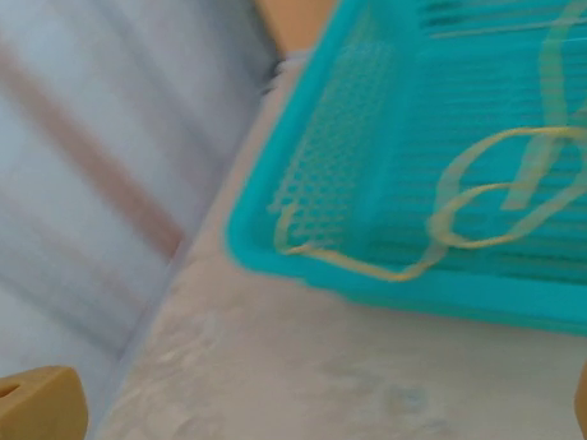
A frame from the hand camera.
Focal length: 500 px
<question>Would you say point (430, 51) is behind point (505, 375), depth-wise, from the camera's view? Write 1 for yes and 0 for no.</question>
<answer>1</answer>
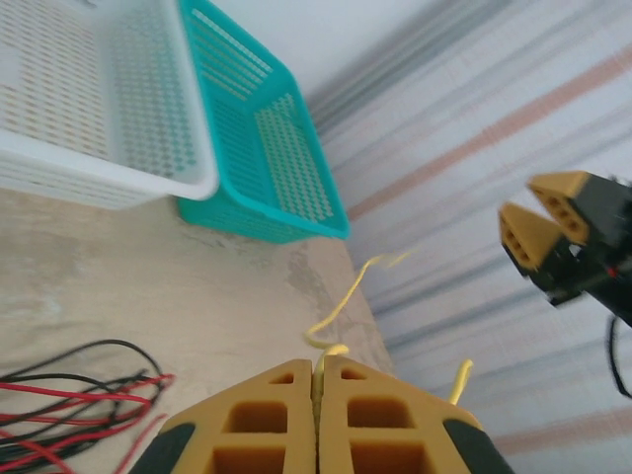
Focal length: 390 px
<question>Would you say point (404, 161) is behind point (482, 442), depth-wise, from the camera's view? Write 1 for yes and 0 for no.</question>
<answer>1</answer>
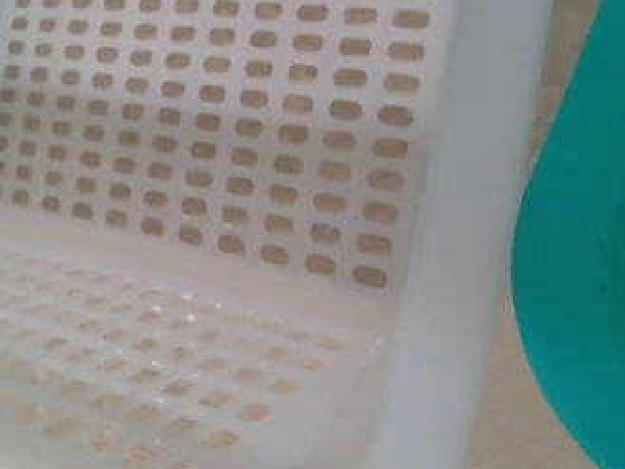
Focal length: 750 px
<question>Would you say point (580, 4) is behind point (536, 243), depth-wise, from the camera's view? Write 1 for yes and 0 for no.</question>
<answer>1</answer>
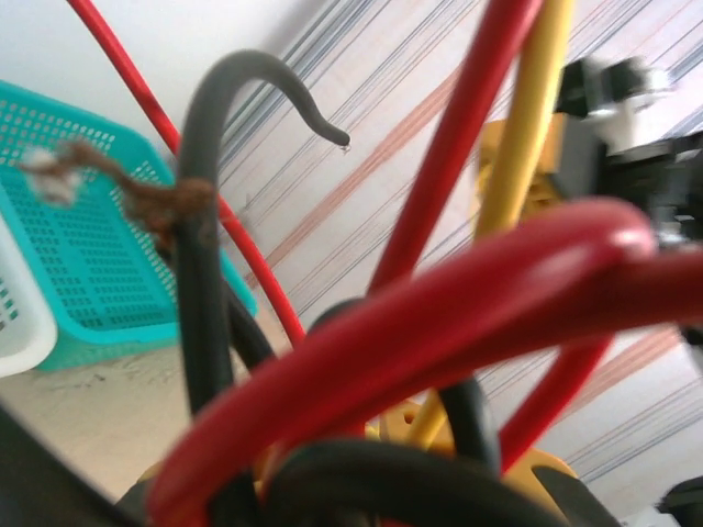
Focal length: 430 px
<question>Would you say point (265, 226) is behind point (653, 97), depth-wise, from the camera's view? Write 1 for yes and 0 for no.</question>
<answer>1</answer>
